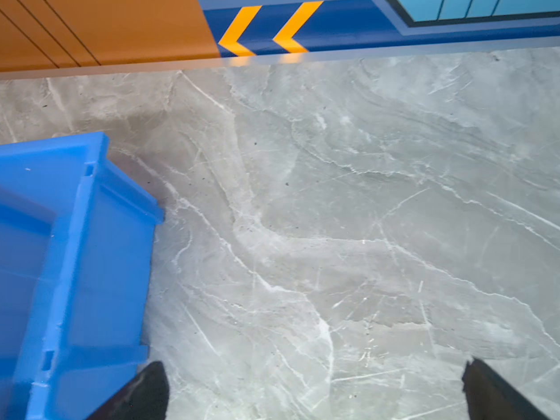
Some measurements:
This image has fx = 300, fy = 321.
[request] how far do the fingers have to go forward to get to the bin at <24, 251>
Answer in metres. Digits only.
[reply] 0.210
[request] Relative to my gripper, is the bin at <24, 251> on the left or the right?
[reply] left
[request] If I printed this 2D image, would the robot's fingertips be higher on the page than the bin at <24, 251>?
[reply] no
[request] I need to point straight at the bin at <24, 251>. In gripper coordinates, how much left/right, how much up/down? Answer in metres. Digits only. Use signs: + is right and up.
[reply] [-0.313, -0.100]
